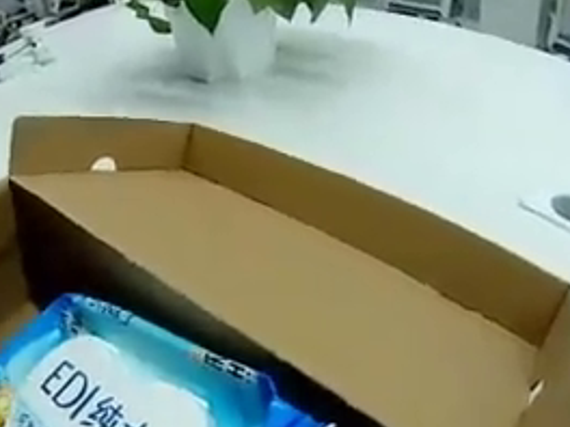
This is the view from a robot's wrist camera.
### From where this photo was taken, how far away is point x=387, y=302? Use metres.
0.210 m

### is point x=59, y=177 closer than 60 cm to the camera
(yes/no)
yes

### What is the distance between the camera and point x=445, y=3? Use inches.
108.8 in

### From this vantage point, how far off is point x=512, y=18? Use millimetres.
2434 mm

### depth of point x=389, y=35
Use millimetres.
777 mm

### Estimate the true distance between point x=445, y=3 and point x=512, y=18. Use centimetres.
50.0 cm

